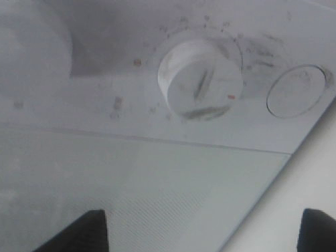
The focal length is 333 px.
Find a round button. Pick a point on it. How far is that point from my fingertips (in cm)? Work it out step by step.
Where the fingertips would meet: pixel (202, 234), depth ~ 12.0 cm
Round button: pixel (295, 91), depth ~ 18.6 cm
Ahead = object depth - fingertip depth = 18.6 - 12.0 = 6.6 cm
Right of the fingertips ~ 5.2 cm
Down from the fingertips ~ -6.2 cm
Distance = sqrt(ahead**2 + right**2 + down**2) = sqrt(6.6**2 + 5.2**2 + (-6.2)**2) = 10.4 cm
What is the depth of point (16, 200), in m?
0.188
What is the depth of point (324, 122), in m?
0.227
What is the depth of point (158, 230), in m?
0.249
